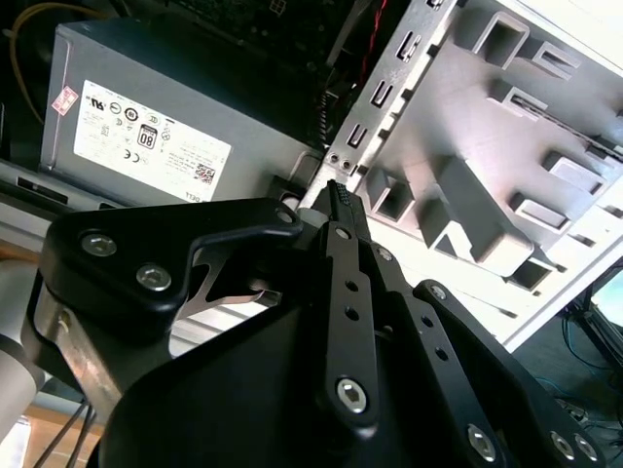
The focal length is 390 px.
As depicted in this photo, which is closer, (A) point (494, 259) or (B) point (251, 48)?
(A) point (494, 259)

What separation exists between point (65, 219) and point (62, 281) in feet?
0.044

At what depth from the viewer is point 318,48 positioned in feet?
0.996

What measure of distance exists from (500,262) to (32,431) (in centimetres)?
103.0

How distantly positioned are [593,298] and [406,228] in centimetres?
130.1

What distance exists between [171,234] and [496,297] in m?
0.452

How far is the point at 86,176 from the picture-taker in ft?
0.704

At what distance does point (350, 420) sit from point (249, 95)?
202 millimetres

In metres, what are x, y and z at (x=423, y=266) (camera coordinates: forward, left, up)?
(0.435, -0.128, -0.040)

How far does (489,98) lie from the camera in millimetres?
329

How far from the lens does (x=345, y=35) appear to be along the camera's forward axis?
0.172 metres

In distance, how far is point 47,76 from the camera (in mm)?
324

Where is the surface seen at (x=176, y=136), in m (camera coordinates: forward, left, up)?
(0.201, 0.070, 0.049)

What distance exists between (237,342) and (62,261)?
1.44 inches

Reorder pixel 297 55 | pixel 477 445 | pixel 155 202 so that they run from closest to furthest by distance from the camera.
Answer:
pixel 477 445, pixel 155 202, pixel 297 55

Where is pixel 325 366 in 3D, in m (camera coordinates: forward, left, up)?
(0.068, -0.003, -0.024)

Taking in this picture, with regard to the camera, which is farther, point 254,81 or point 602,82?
point 602,82

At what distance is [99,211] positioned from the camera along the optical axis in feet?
0.283

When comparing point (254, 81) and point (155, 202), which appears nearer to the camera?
point (155, 202)

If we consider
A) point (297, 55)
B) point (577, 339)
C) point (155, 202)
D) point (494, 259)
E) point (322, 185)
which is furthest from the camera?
point (577, 339)

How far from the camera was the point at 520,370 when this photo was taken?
0.094 metres

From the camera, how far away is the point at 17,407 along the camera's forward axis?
39.5 centimetres

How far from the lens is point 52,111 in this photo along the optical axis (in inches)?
7.73
